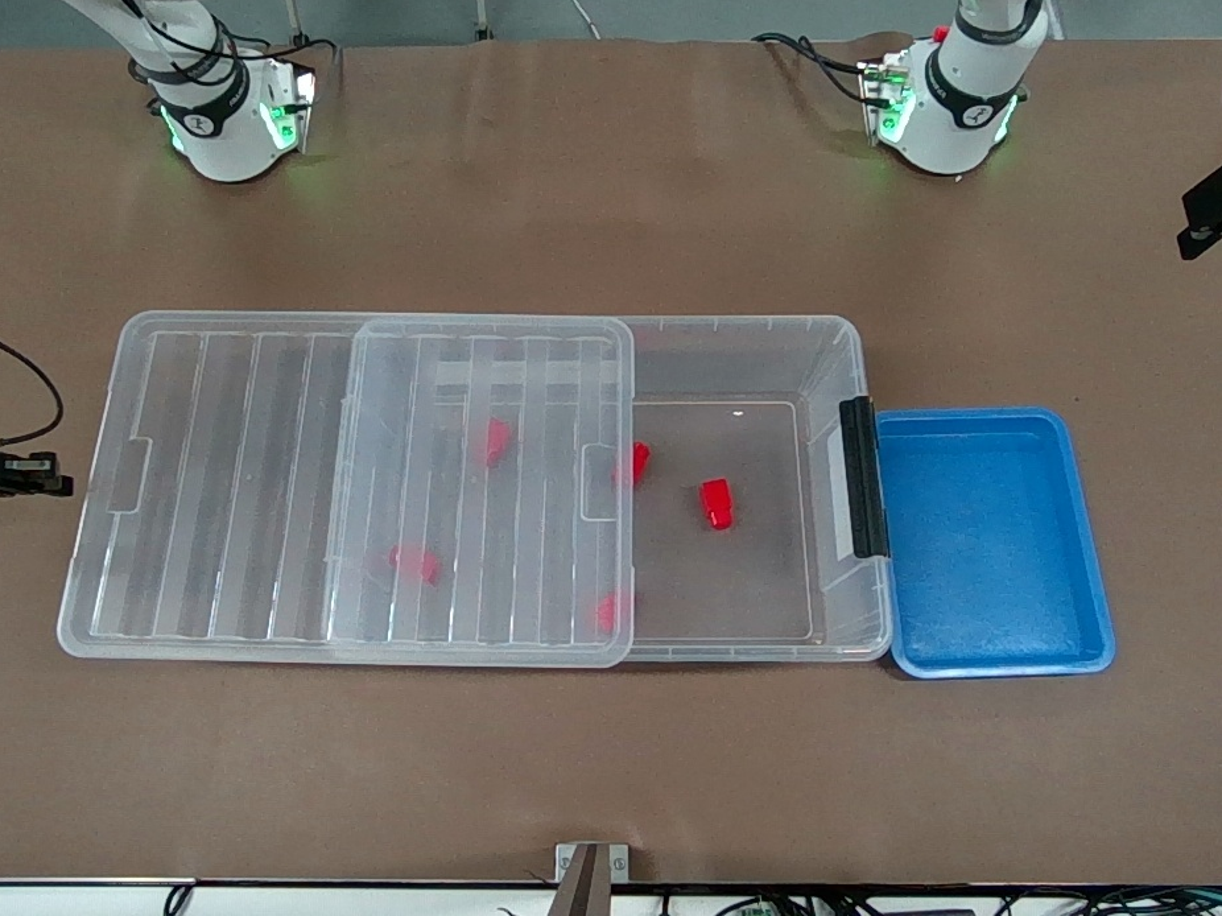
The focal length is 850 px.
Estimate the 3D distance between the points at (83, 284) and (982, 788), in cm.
138.0
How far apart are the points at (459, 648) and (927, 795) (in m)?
0.574
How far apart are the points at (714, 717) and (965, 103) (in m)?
0.884
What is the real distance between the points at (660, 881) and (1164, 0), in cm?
289.3
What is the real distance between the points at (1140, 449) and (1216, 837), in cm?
47.1
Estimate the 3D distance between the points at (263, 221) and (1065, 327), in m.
1.176
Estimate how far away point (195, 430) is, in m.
0.952
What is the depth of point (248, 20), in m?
2.486
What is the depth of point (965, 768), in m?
1.000
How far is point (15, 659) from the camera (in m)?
1.056
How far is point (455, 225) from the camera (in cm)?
127.1
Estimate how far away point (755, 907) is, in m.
0.963
